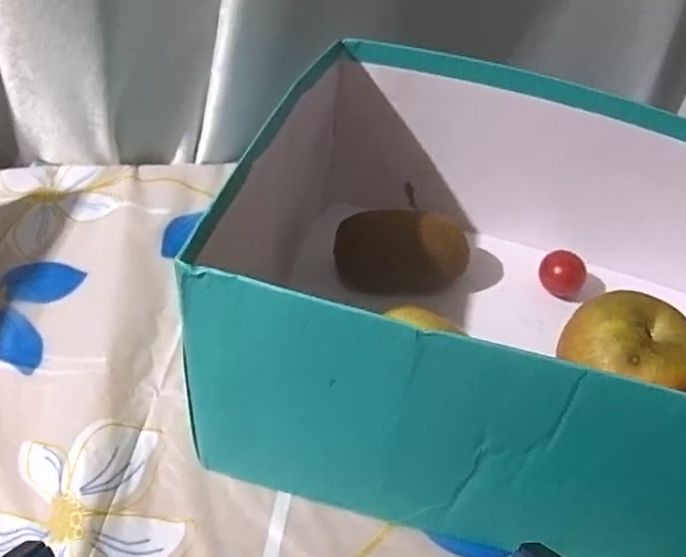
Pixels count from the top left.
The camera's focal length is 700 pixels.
straight-line distance the surface at (480, 163) to the flowered tablecloth located at (90, 434) = 9.9 in
the flowered tablecloth located at (90, 434)/the surface at (425, 301) closer to camera = The flowered tablecloth located at (90, 434)
distance the surface at (10, 134) to the surface at (425, 301) = 11.6 in
line length the surface at (679, 3) to the surface at (236, 264) = 14.3 in
more distant of the surface at (10, 134) / the surface at (236, 264) = The surface at (10, 134)
front-most of the surface at (679, 3), the surface at (537, 447) = The surface at (537, 447)
